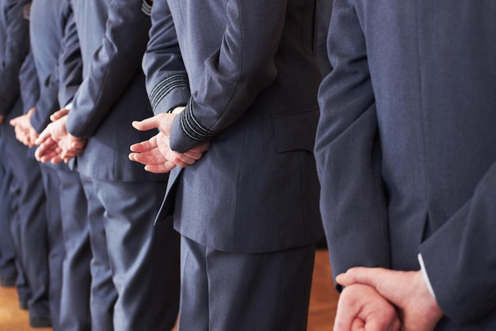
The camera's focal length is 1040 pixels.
[request] Relative to the white shirt cuff at pixel (425, 275), how far back does pixel (202, 122) sit? In metres, please.
[reply] 0.46
[request] how far is it the uniform trouser at pixel (32, 226) to the white shirt cuff at pixel (425, 275)
In metres, please.
[reply] 2.37
[request] How far apart, point to point, are pixel (1, 192) and pixel (202, 122)? In metres, please.
[reply] 2.32
[request] What's the camera depth reading for the uniform trouser at pixel (32, 226)? In metres, please.
[reply] 4.00
[request] Which has the lower depth value, pixel (138, 198) or pixel (196, 148)?
[reply] pixel (196, 148)
[request] Give me the depth of pixel (1, 192). In metres, please.
[reply] 4.50
